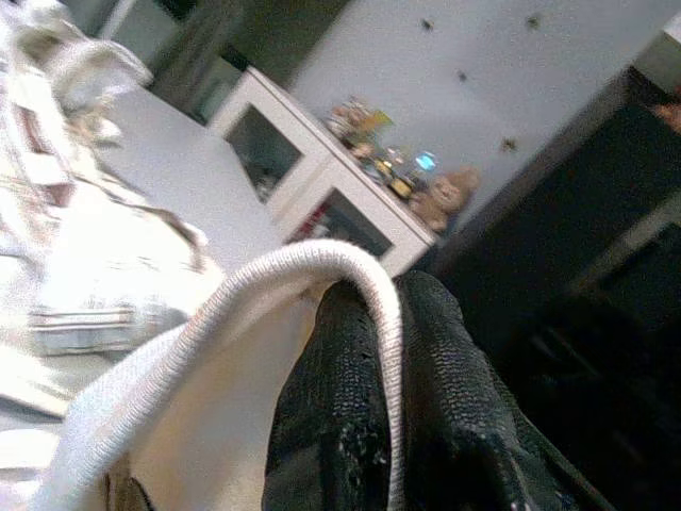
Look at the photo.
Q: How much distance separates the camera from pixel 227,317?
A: Pixel 227,317 appears at a camera distance of 8.2cm.
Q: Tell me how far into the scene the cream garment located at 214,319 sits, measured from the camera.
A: In camera coordinates, the cream garment located at 214,319 has a depth of 8.1cm.
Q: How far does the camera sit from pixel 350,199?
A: The depth of pixel 350,199 is 124.1cm.
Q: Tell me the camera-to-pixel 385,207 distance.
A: Looking through the camera, pixel 385,207 is about 121.1cm away.
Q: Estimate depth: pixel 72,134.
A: The estimated depth of pixel 72,134 from the camera is 46.9cm.
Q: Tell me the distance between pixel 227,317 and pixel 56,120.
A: Pixel 227,317 and pixel 56,120 are 49.7cm apart.
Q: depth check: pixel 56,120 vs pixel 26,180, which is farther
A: Between pixel 56,120 and pixel 26,180, the one lying at greater depth is pixel 56,120.
